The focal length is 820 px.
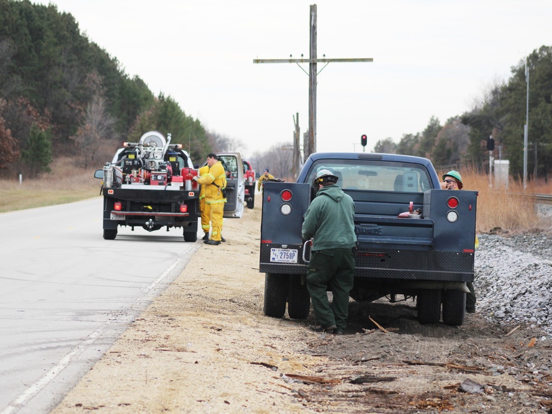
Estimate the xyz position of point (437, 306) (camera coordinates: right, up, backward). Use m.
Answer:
(1.88, -1.16, -9.63)

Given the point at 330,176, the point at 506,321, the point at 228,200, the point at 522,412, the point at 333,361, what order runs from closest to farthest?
1. the point at 522,412
2. the point at 333,361
3. the point at 330,176
4. the point at 506,321
5. the point at 228,200

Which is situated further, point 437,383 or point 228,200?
point 228,200

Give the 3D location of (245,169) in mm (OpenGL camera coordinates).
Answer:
(-1517, 1857, -41081)

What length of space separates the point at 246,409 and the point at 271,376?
114 cm

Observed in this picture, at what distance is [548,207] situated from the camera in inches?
1380

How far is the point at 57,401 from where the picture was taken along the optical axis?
5.38 m

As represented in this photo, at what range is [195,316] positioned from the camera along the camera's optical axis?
907 cm

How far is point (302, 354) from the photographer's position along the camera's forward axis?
299 inches

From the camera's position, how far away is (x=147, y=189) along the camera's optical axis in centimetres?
1914

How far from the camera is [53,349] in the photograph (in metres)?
7.15

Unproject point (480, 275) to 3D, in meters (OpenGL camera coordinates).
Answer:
(4.10, -1.38, -16.52)

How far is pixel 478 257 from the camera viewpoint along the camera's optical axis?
65.3ft

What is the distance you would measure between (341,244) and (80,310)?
3.10 metres

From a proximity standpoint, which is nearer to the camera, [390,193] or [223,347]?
[223,347]

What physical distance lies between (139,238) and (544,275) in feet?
35.3

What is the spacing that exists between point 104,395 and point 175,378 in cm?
63

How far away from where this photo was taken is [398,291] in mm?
9475

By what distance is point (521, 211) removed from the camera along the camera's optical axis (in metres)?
27.3

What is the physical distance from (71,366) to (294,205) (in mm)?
3413

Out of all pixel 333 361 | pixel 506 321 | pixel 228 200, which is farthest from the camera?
pixel 228 200

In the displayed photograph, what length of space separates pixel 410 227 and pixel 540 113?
6334 centimetres

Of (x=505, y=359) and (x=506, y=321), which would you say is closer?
(x=505, y=359)
